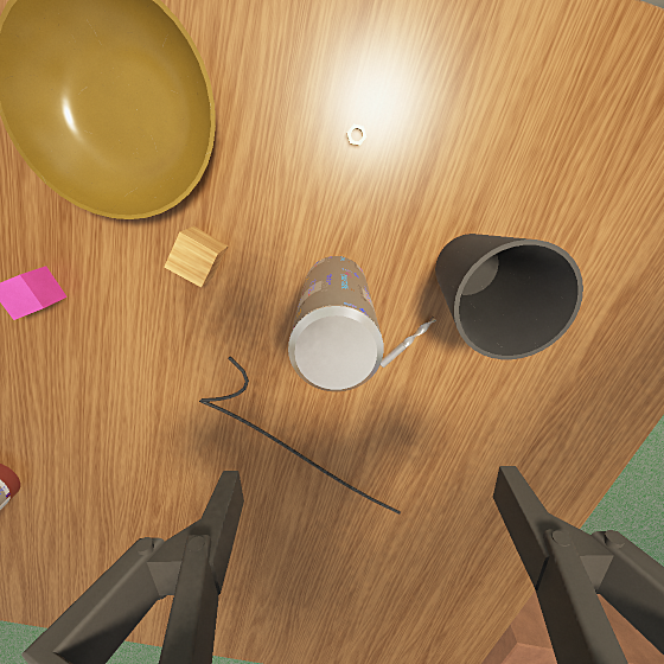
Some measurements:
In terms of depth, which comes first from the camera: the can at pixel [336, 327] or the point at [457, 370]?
The can at pixel [336, 327].
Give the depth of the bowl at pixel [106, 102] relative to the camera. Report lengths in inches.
About 10.9 inches.
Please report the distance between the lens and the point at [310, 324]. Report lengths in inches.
About 8.0 inches.
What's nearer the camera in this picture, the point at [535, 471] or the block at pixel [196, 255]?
The block at pixel [196, 255].
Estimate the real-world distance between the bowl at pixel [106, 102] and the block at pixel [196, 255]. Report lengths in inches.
About 4.9 inches.
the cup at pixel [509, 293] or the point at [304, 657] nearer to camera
The cup at pixel [509, 293].
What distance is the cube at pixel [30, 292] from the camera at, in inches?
About 12.1 inches.
